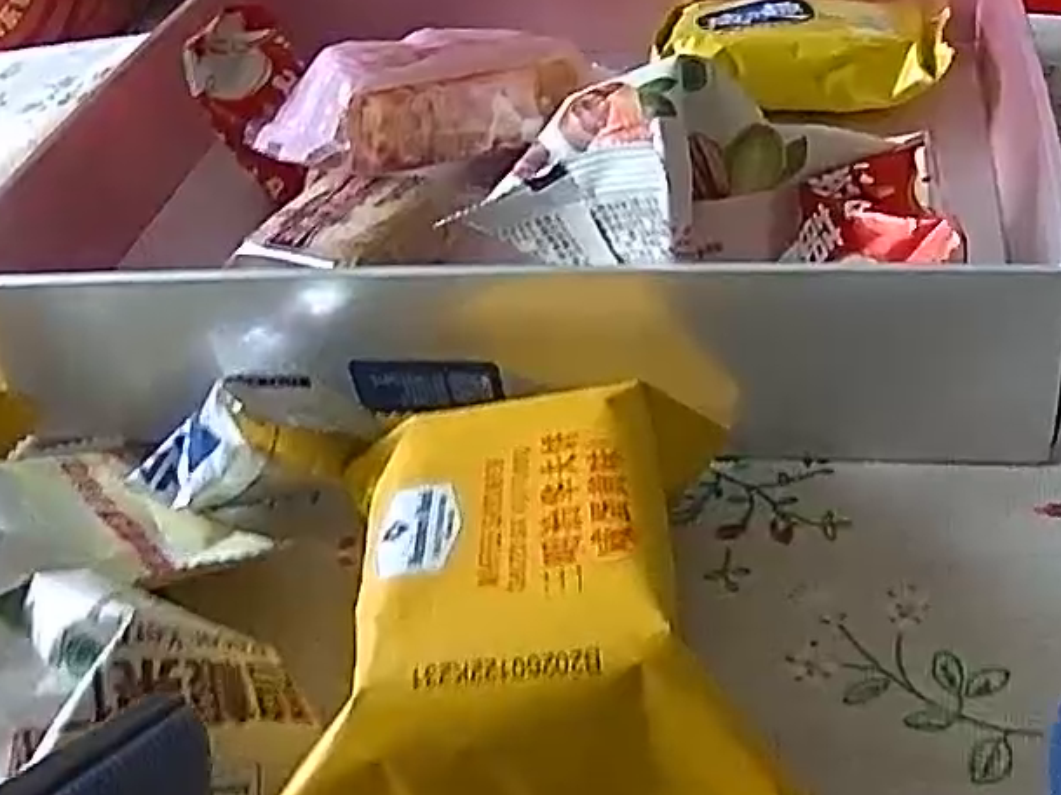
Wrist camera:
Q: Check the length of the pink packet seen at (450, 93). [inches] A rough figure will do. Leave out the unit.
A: 4
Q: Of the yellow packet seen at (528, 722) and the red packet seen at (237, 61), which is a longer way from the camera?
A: red packet
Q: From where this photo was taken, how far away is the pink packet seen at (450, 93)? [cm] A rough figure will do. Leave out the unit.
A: 32
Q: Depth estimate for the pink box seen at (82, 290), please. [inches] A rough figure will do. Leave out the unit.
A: 10
